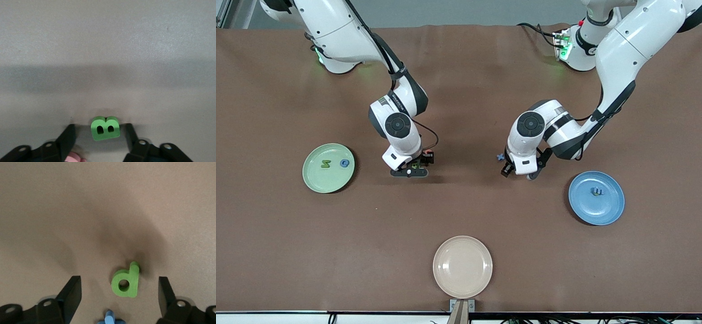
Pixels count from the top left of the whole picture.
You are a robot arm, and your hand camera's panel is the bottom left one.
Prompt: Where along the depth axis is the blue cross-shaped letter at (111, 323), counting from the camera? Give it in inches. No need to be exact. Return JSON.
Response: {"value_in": 7}

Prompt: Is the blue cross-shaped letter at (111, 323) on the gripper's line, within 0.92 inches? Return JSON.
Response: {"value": false}

